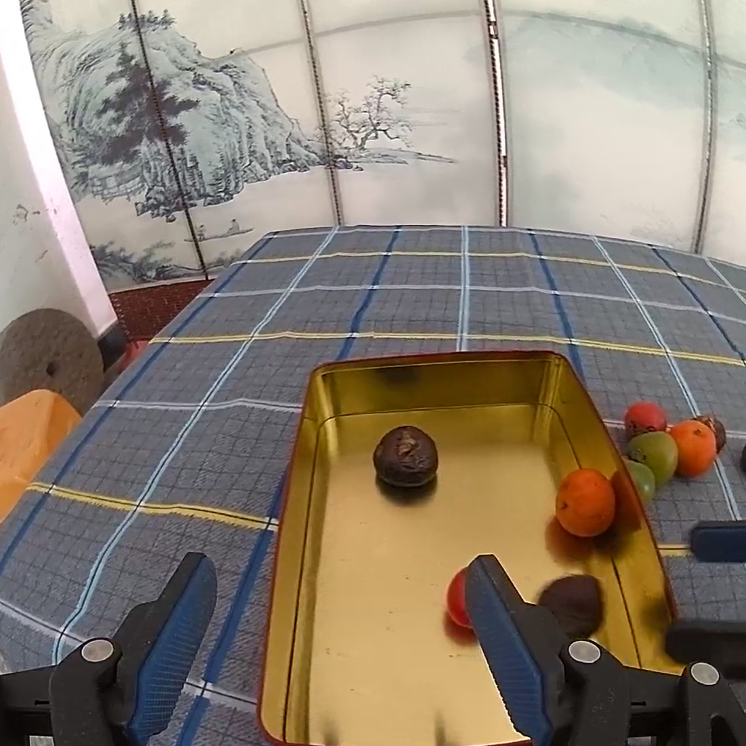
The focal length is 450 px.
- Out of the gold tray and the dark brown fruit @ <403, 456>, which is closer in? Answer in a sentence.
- The nearer to the camera, of the gold tray and the dark brown fruit @ <403, 456>, is the gold tray.
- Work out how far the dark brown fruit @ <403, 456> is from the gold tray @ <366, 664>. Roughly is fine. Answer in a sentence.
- The direct distance between the dark brown fruit @ <403, 456> and the gold tray @ <366, 664> works out to 5 in.
